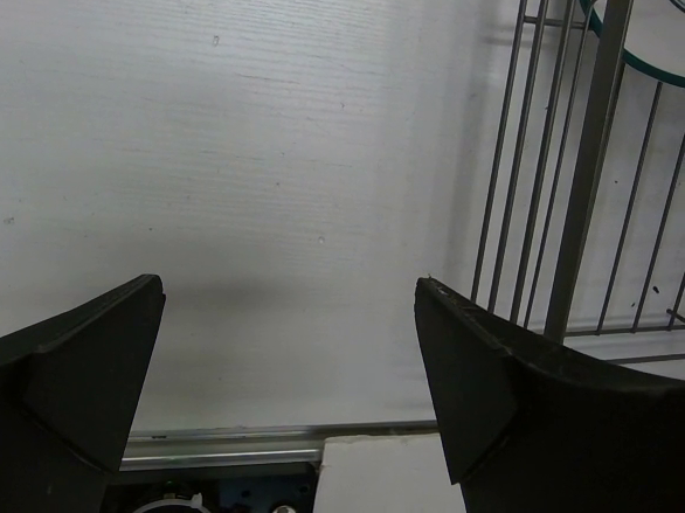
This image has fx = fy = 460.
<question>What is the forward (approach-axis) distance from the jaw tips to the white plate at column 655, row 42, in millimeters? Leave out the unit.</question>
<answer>193</answer>
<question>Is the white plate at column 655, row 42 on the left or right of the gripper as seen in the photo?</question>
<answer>right</answer>
